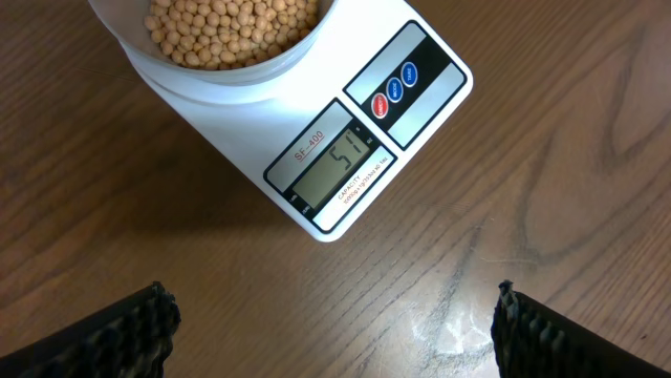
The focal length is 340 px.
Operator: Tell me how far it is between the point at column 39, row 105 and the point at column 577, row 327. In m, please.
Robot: 0.301
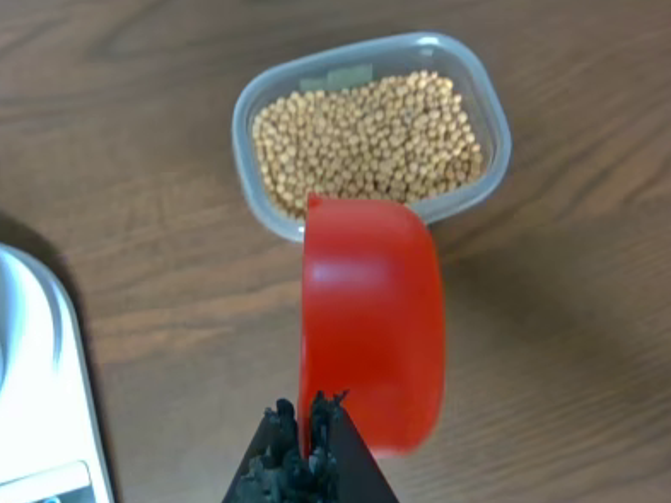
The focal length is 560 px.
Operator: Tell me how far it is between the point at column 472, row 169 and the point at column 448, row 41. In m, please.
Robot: 0.081
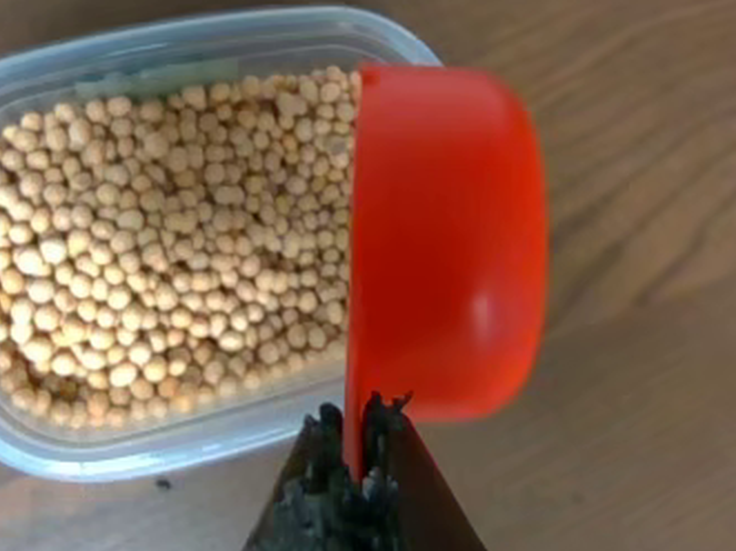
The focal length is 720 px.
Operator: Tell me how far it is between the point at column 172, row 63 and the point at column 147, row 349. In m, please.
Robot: 0.084
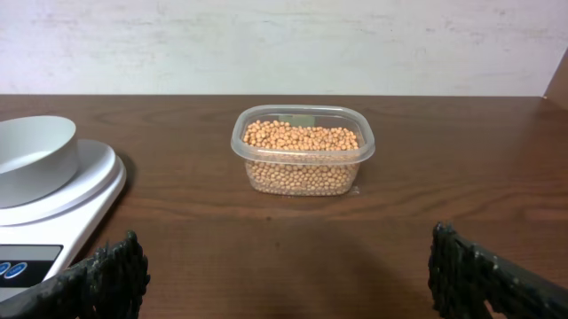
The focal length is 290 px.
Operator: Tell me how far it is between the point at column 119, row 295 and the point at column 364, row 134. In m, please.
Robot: 0.302
